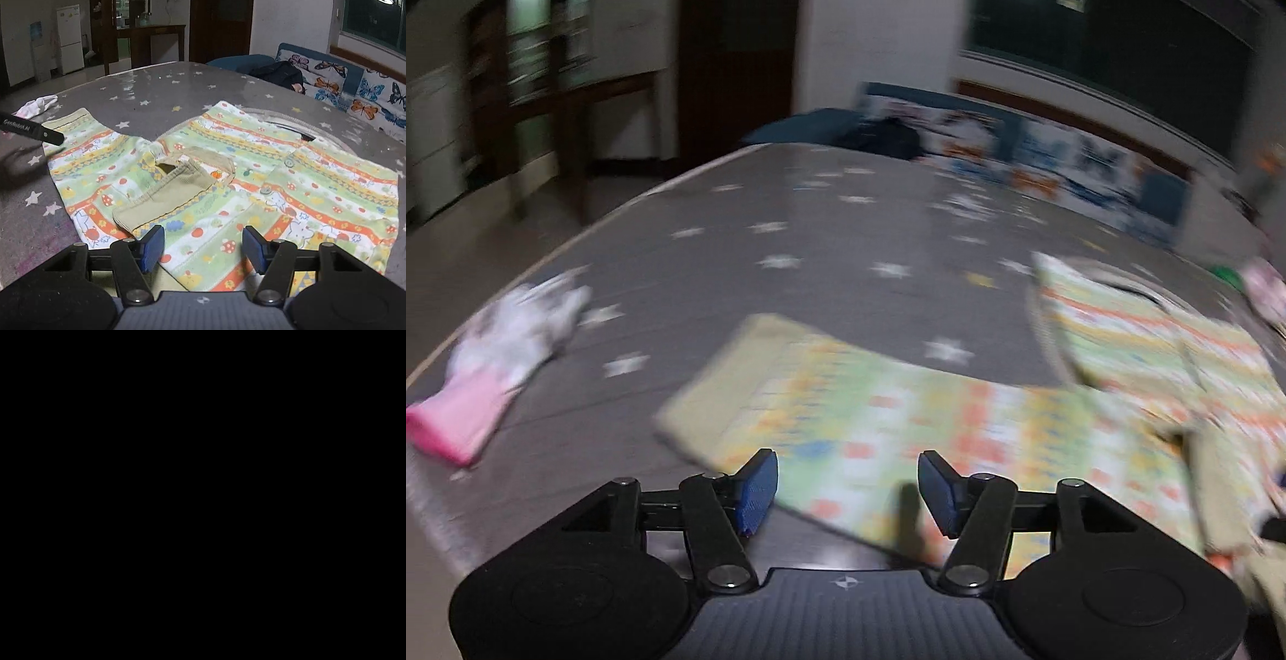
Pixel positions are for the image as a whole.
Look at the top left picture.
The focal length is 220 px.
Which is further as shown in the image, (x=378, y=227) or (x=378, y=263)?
(x=378, y=227)

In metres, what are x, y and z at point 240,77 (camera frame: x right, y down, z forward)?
(0.110, -0.257, 0.616)

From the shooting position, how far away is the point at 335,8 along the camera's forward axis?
137.1 centimetres

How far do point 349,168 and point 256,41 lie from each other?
2.095 m

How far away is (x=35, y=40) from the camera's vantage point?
9.627 ft

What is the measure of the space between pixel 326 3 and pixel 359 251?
207.4cm

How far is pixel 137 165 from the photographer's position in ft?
0.771

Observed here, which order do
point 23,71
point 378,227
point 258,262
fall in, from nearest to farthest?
point 258,262 → point 378,227 → point 23,71

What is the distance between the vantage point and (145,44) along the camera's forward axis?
2785 mm

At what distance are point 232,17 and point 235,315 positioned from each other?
273.9cm

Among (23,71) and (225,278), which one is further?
(23,71)

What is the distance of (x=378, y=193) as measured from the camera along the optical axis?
0.230 meters

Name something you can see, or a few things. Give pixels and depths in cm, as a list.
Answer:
- table (155, 88): 50.8 cm
- small white-and-pink garment (38, 105): 40.4 cm
- patterned shirt (308, 197): 23.1 cm
- sofa (378, 94): 120.4 cm

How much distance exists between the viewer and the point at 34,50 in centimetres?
302.0

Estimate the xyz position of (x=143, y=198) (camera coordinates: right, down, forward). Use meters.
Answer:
(-0.055, 0.030, 0.199)

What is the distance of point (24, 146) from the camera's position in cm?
30.0

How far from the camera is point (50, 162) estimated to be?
0.849ft

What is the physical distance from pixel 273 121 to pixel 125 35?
253.7cm
